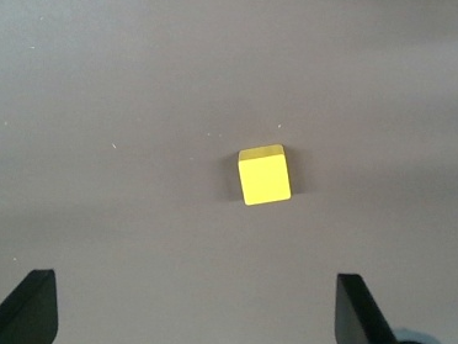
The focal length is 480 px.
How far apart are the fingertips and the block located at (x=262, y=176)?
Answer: 13.1 in
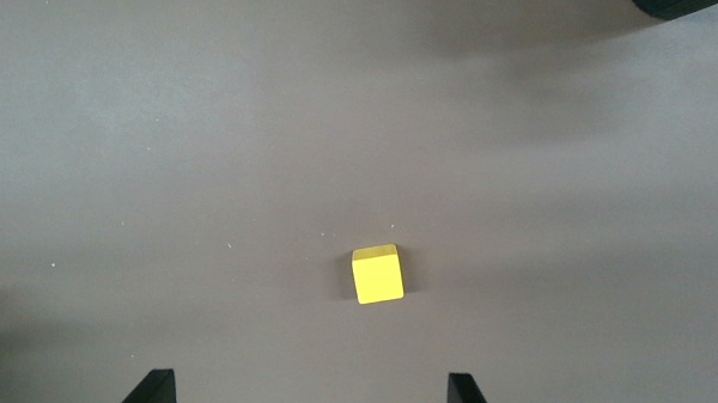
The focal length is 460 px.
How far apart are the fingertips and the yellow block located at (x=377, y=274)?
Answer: 12.9 in
